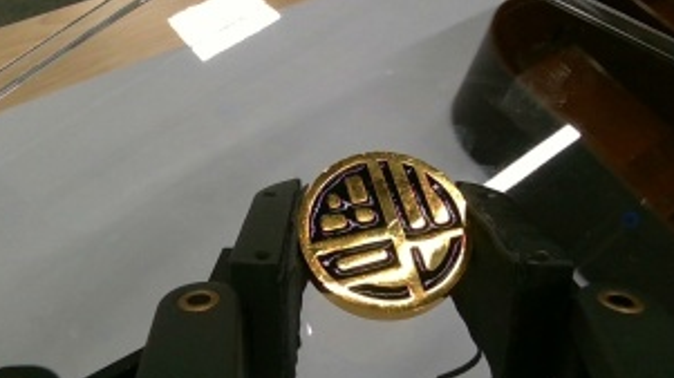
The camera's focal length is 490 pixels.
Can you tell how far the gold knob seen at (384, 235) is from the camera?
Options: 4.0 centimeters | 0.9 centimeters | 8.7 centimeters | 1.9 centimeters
8.7 centimeters
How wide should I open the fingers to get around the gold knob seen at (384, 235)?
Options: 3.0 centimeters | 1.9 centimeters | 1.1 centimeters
3.0 centimeters
